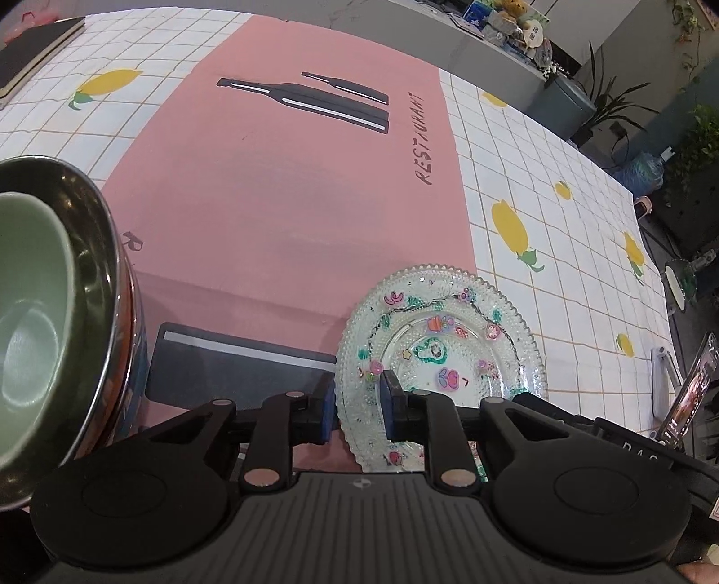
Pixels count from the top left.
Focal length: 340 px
**Question:** What's the distance to the surface at x=452, y=461 from the camera position?
**Answer:** roughly 0.065 meters

**Question:** Which object has the greater depth, the surface at x=350, y=36 or the surface at x=628, y=169?
**Answer:** the surface at x=628, y=169

**Question:** Depth to the surface at x=621, y=312, please.
**Answer:** roughly 0.345 meters

